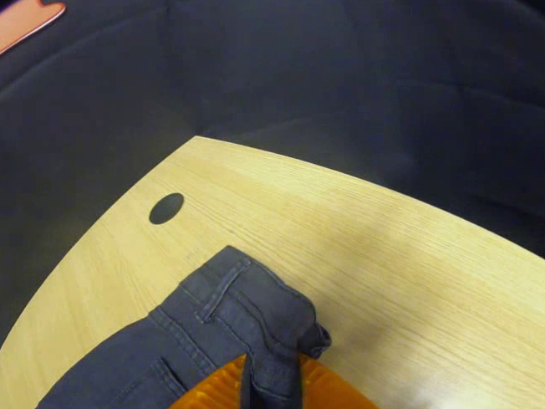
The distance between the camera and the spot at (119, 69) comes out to three hundred millimetres.
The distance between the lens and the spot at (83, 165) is three hundred thirty-three millimetres.
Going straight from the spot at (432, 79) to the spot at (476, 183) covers two hundred ninety-nine millimetres.
